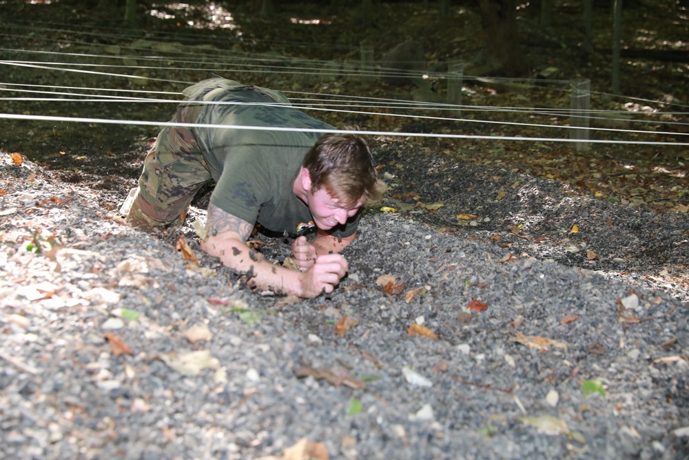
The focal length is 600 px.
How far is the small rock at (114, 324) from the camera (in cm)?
244.7
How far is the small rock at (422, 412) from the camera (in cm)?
226.2
